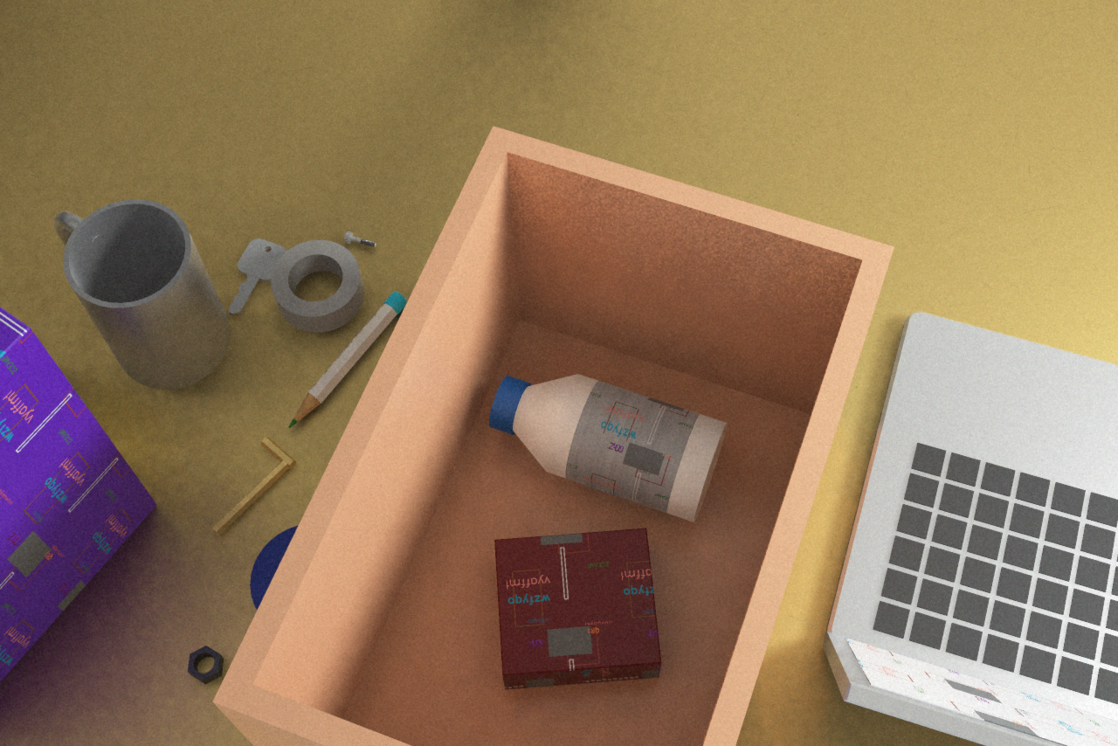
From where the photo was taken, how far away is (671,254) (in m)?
0.714

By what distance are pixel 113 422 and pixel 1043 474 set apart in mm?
520

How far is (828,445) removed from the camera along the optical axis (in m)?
0.616

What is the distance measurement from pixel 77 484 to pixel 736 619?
344mm

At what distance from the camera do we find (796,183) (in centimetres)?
88.1

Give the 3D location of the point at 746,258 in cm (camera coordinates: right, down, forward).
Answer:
(9.1, -5.6, 69.2)

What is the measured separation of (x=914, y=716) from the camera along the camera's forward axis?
0.550 meters

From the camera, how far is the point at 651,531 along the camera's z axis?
77.6cm

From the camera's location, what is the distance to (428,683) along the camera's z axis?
2.428 ft

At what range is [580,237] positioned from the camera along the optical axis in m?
0.731

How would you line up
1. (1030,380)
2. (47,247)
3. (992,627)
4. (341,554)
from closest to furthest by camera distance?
(341,554), (992,627), (1030,380), (47,247)

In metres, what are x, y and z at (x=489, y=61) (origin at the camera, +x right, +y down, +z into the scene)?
(-0.045, -0.202, 0.927)

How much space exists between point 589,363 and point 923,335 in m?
0.192

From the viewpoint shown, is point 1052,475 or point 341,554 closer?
point 341,554

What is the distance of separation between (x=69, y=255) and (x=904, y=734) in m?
0.500

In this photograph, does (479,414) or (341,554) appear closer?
(341,554)

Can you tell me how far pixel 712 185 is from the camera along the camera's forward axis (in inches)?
34.68
